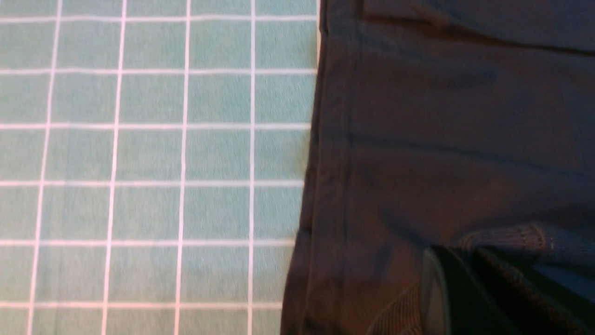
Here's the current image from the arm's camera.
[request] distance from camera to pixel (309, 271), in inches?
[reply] 10.7
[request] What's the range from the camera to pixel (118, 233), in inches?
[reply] 11.3
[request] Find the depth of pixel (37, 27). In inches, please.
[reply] 12.3
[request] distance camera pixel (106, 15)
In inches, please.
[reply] 12.2
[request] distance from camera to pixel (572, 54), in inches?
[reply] 11.0
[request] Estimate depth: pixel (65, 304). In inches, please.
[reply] 11.1
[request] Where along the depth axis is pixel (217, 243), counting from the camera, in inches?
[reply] 11.1
